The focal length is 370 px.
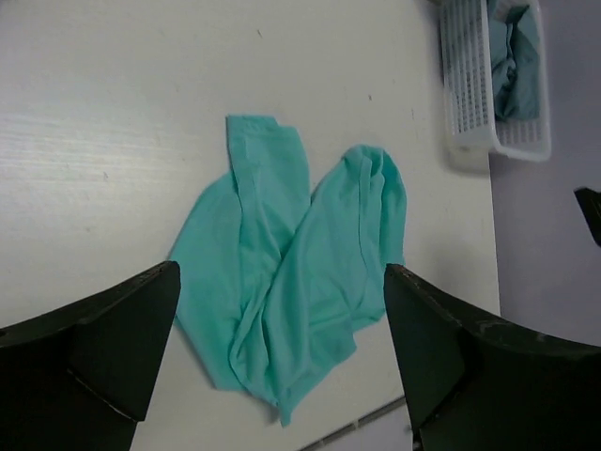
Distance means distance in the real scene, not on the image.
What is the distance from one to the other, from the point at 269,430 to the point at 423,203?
441 mm

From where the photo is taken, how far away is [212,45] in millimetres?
413

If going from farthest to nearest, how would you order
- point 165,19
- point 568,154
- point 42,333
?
point 568,154
point 165,19
point 42,333

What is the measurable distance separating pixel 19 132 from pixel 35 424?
31.6 cm

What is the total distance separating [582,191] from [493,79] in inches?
12.65

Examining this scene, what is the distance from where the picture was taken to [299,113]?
1.597 ft

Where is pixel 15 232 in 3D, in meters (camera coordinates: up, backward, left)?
(-0.003, -0.300, 0.229)

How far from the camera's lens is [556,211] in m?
0.75

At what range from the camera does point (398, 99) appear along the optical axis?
0.62 metres

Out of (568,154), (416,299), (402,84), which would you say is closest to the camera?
(416,299)

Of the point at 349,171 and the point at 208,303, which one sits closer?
the point at 208,303

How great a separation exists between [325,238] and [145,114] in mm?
267

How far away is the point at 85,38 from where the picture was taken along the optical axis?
33.6cm

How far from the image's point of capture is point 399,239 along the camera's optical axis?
0.58m

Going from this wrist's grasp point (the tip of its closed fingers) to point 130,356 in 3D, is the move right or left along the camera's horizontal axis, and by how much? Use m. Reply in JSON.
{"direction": "left", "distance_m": 0.042}

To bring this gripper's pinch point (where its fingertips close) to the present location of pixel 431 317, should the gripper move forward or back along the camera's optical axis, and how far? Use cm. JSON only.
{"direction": "back", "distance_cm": 5.2}

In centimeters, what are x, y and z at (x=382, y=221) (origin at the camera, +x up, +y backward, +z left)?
(1.2, -56.6, -13.7)

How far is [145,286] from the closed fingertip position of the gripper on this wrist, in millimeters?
53

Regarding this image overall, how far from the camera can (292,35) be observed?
48.4 cm

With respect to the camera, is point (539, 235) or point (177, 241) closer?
point (177, 241)

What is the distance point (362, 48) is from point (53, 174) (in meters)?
0.46

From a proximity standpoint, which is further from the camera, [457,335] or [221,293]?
[221,293]

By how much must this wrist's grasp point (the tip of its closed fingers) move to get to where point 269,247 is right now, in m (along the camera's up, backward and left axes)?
(-0.005, -0.294, 0.023)

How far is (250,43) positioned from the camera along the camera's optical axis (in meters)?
0.44

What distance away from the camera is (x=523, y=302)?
2.653 ft

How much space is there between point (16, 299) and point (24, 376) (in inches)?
11.63

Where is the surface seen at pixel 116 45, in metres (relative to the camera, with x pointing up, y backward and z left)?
(0.177, -0.352, 0.170)
